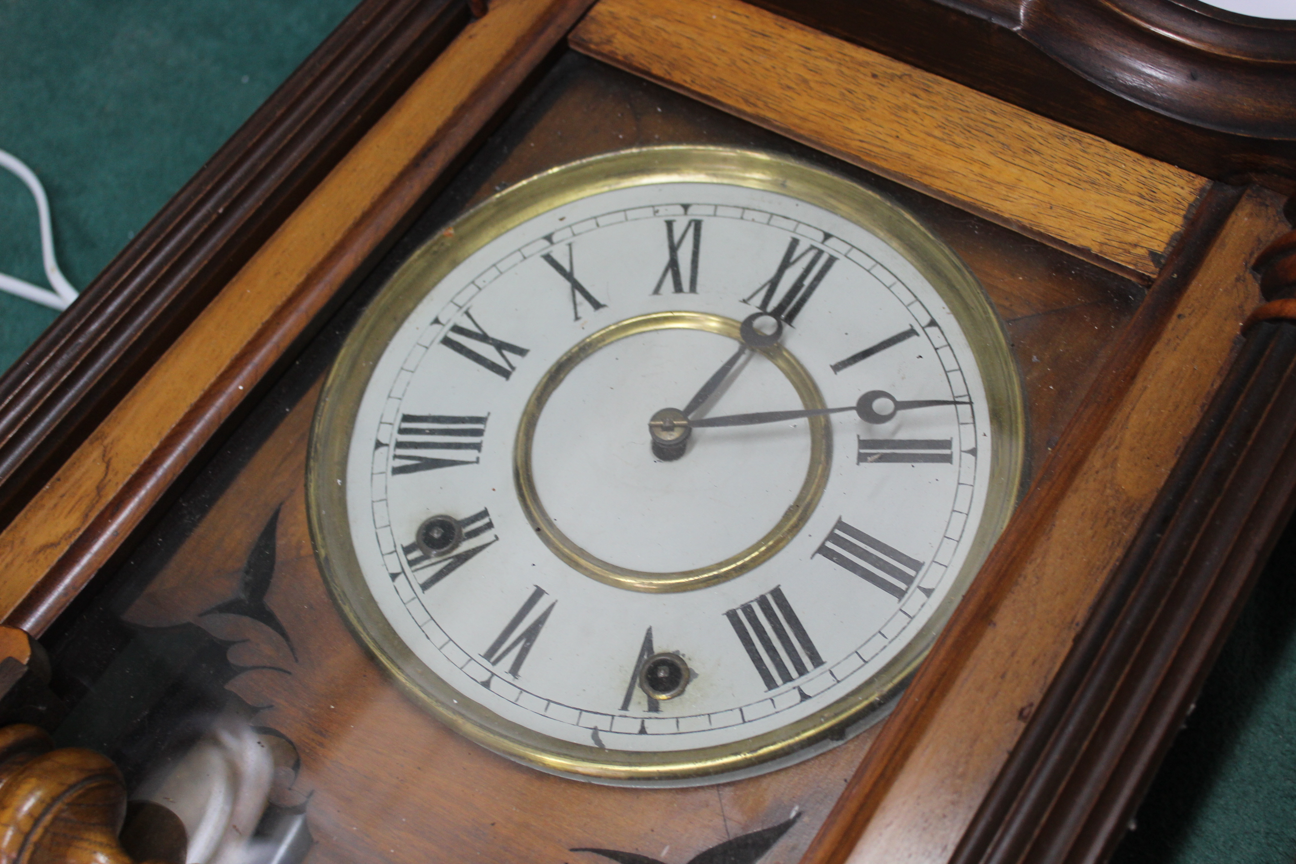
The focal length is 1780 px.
Q1. what is distance of the clock hand at (859,408) to the camera
(a) 50 centimetres
(b) 87 centimetres
A1. (a) 50 centimetres

Q2. What distance is there between the white clock dial at (674,511) and the surface at (427,653)?
(a) 16 centimetres
(b) 2 centimetres
(c) 4 centimetres
(d) 8 centimetres
A2. (d) 8 centimetres

Q3. What is the depth value of the inner brass ring on dial at (679,577)?
(a) 48 centimetres
(b) 75 centimetres
(c) 116 centimetres
(d) 180 centimetres
A3. (a) 48 centimetres

